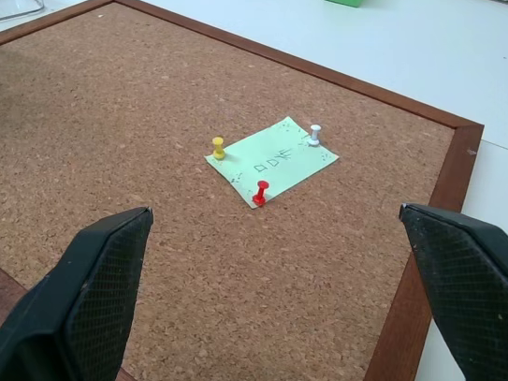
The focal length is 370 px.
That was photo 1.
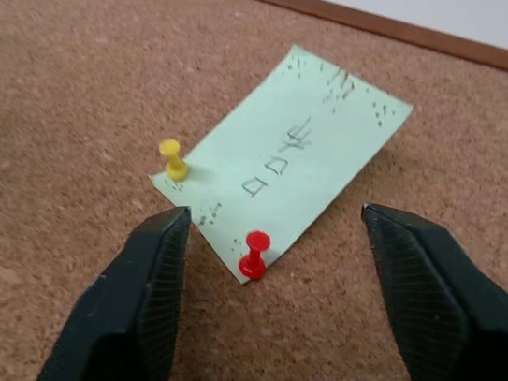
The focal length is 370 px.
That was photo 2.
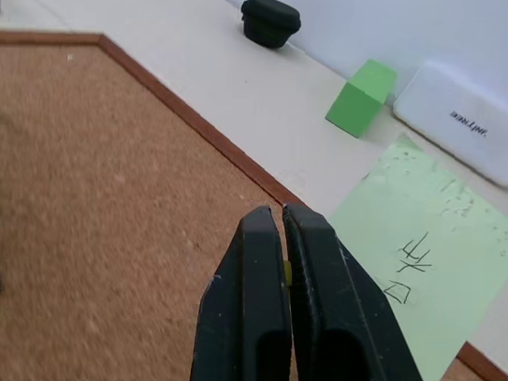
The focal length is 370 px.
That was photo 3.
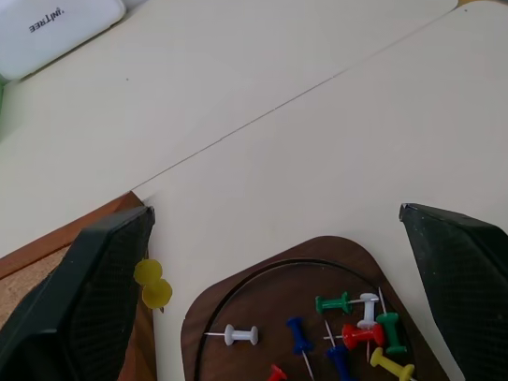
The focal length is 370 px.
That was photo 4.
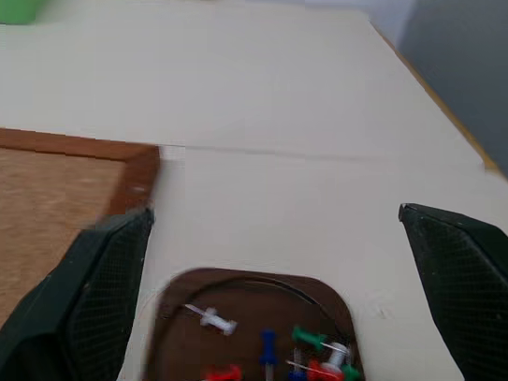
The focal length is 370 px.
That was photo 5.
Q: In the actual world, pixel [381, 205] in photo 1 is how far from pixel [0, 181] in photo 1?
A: about 0.222 metres
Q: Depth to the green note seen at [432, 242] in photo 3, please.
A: about 0.138 metres
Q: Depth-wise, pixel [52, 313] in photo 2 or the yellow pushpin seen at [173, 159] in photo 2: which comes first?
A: pixel [52, 313] in photo 2
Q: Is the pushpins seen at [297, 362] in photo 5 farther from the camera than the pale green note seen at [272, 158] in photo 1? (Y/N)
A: N
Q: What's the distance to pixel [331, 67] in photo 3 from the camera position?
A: about 0.616 metres
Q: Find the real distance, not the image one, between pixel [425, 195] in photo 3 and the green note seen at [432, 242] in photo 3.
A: about 0.018 metres
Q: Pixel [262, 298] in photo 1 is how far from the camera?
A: about 0.173 metres
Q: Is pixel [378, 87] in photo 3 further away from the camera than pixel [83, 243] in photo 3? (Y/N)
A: Y
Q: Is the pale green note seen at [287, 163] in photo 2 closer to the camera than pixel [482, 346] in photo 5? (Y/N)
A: N
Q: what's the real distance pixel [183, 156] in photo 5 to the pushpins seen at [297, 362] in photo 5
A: about 0.158 metres
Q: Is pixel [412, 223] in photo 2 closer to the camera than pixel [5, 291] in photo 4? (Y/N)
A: Y
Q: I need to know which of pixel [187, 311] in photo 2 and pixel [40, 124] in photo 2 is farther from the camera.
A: pixel [40, 124] in photo 2
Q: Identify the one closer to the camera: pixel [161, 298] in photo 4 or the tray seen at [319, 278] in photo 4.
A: pixel [161, 298] in photo 4
